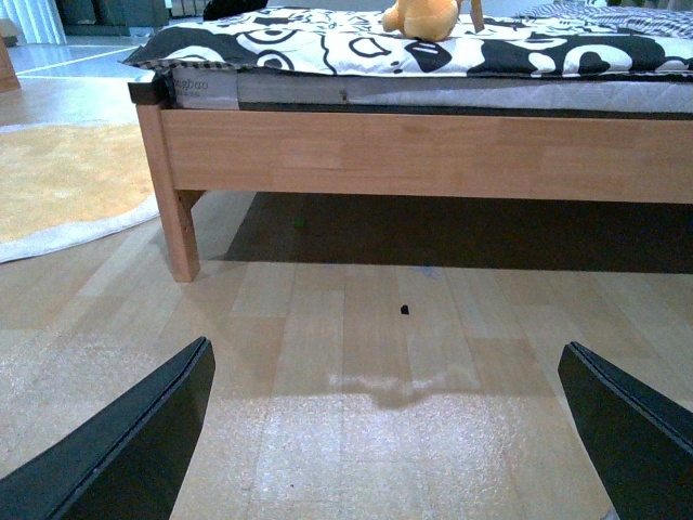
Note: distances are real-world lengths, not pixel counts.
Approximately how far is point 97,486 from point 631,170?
99.9 cm

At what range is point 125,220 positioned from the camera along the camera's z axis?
123.1 cm

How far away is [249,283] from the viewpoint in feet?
3.316

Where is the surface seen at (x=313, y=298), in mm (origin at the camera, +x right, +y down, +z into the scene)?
(-74, 73, 979)

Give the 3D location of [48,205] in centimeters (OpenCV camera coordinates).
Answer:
(-89.0, -18.2, 128.0)

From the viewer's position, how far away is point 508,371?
0.808m

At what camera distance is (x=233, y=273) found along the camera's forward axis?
1.041 meters

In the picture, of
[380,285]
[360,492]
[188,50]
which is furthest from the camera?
[380,285]

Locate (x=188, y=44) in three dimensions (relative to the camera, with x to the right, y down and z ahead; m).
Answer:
(-0.284, -0.400, 0.776)

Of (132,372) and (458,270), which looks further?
(458,270)

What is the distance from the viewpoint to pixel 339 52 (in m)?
0.775

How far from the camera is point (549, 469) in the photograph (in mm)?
629

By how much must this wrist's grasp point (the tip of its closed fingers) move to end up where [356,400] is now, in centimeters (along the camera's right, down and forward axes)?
(0.9, 20.8, 63.9)

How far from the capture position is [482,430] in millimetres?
688

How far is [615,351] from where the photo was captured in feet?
2.816

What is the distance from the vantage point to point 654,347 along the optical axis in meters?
0.871

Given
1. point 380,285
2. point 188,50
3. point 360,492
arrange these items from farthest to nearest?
1. point 380,285
2. point 188,50
3. point 360,492

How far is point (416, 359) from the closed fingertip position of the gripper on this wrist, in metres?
0.754

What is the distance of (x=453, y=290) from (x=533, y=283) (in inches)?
8.23

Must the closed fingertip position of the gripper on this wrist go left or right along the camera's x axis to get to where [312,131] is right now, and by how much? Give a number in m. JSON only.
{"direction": "left", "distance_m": 0.073}

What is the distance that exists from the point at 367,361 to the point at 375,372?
0.031 m

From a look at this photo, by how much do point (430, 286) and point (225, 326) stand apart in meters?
0.475

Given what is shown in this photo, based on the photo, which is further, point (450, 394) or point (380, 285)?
point (380, 285)

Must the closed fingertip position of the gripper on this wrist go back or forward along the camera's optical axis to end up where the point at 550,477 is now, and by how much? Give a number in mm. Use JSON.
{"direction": "forward", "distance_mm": 519}

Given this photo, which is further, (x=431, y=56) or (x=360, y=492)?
(x=431, y=56)

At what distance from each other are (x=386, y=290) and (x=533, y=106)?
1.589 feet

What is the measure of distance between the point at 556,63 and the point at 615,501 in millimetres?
846
